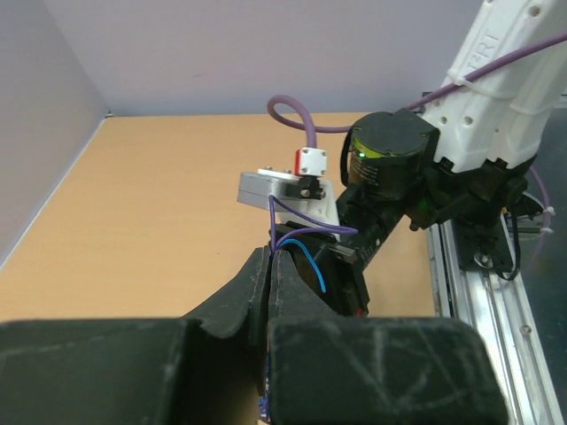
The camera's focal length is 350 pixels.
Out of the point at x=243, y=410 and the point at x=72, y=234, which is closer in?
1. the point at x=243, y=410 2. the point at x=72, y=234
-> 1
Out of the point at x=165, y=152 and the point at x=517, y=166, which is closer in?
1. the point at x=165, y=152 2. the point at x=517, y=166
-> 2
Out of the point at x=243, y=319 and the point at x=22, y=115, which is closer in?
1. the point at x=243, y=319 2. the point at x=22, y=115
-> 1
